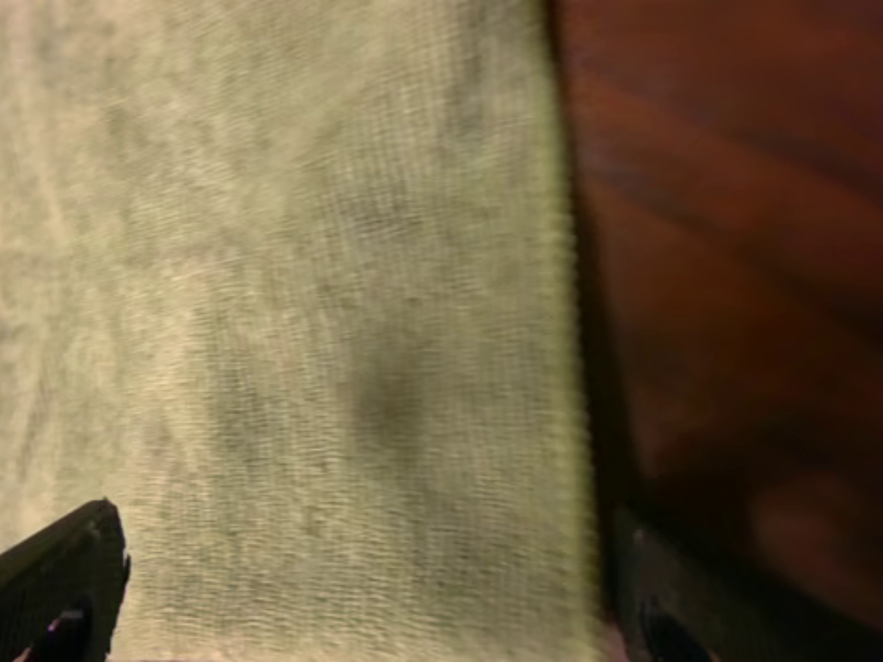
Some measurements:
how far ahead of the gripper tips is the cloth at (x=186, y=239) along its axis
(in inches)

Approximately 2.6 in.

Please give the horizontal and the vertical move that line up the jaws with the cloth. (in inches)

Left 1.6 in, up 1.2 in.

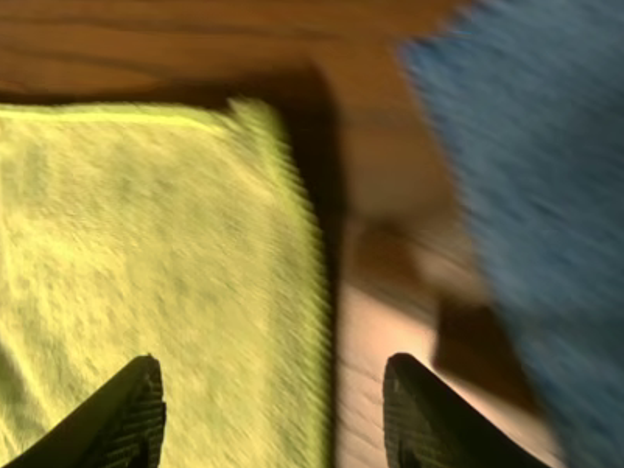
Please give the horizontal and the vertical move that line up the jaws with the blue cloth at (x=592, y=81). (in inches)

Right 1.8 in, up 2.3 in.

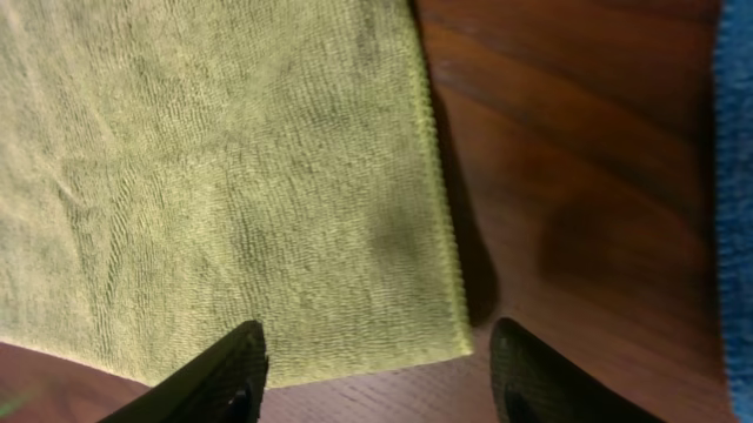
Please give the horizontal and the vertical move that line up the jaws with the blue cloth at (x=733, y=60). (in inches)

Right 3.0 in, up 2.6 in.

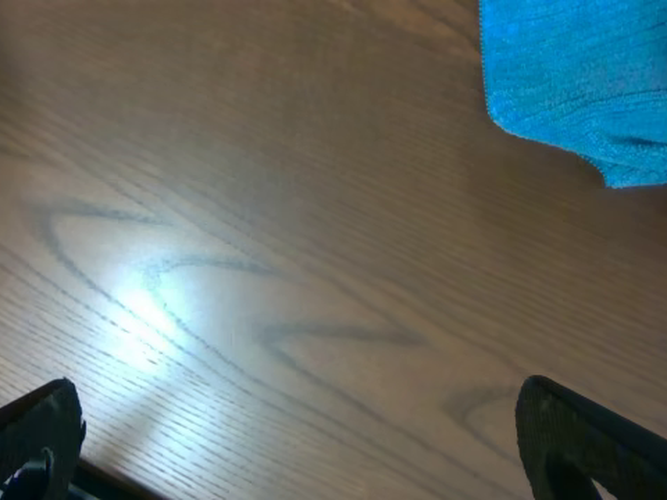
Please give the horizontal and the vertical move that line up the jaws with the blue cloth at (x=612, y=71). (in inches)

Right 6.9 in, up 2.3 in.

